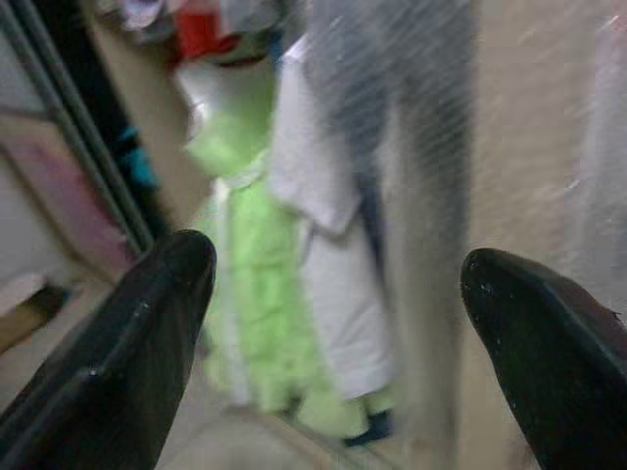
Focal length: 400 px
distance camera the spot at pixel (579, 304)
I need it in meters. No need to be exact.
That's 0.07 meters.
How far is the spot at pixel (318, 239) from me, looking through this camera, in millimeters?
It's 392 millimeters away.
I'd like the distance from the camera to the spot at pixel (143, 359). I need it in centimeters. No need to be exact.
Roughly 6 centimeters from the viewpoint.
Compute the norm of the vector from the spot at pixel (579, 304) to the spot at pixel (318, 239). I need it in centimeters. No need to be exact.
About 33 centimeters, straight-line.
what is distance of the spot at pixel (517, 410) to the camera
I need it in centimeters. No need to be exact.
Close to 8 centimeters.
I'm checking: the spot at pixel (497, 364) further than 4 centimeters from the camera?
Yes
